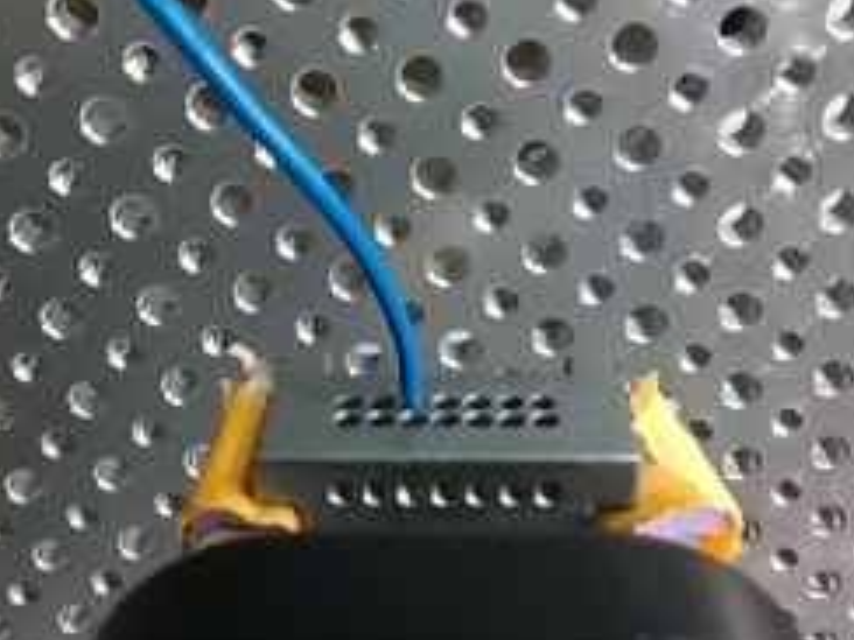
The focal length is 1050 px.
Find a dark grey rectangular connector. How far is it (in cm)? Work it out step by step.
Location: (516, 456)
Edge pixels: (261, 444), (639, 460)
Size in the image = √((639 - 261)² + (460 - 444)²) = 378 px
True size ≈ 4.1 cm
Distance = focal length · true size / size in the image = 1050 · 4.1 / 378 = 11.4 cm
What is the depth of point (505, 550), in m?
0.082
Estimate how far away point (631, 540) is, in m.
0.083
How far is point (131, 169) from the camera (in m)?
0.204
